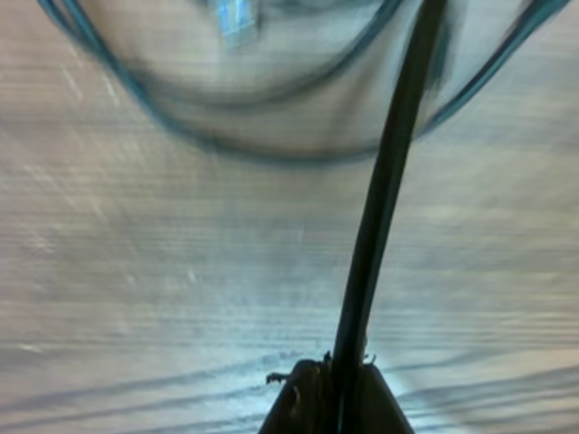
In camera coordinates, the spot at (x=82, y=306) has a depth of 194 mm.
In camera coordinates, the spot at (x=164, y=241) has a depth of 185 mm.
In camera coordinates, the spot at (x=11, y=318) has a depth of 198 mm.
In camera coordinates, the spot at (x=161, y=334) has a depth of 194 mm.
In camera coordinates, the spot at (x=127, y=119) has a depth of 175 mm.
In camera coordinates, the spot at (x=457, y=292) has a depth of 179 mm.
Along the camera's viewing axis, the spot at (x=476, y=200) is 170 mm out.
